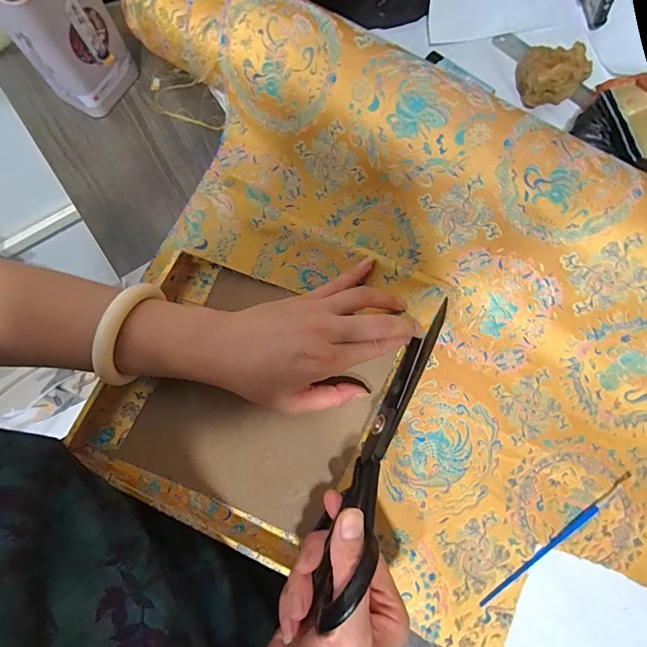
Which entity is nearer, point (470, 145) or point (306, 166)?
point (470, 145)

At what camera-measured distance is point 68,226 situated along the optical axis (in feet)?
2.384

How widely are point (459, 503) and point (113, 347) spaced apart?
295mm

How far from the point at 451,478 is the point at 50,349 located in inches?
12.77

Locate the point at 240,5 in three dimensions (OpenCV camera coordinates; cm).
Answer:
(-6.8, -26.0, 32.5)

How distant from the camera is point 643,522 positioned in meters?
0.315

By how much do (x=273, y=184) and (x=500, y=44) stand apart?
299mm

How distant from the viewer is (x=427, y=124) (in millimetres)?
313

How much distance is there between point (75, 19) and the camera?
32.1 centimetres

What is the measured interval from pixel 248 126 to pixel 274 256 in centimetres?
13.4

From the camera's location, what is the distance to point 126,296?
0.281 metres

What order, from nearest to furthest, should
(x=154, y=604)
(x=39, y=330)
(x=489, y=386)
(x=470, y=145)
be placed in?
1. (x=154, y=604)
2. (x=39, y=330)
3. (x=470, y=145)
4. (x=489, y=386)

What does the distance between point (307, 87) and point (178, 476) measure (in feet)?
1.121

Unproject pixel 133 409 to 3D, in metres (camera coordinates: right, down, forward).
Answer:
(-0.161, 0.073, 0.333)

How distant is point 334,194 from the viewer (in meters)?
0.375

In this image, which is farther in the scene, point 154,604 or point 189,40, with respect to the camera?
point 189,40

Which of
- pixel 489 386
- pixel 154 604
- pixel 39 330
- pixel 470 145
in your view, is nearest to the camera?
pixel 154 604

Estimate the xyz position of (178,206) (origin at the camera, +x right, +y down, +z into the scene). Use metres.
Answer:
(-0.139, -0.111, 0.379)

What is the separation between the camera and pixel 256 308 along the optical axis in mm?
305

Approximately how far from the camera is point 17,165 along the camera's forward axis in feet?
1.878

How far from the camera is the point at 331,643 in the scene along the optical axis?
19.8 cm

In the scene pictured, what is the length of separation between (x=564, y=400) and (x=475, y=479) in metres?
0.107

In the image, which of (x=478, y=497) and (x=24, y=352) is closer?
(x=24, y=352)
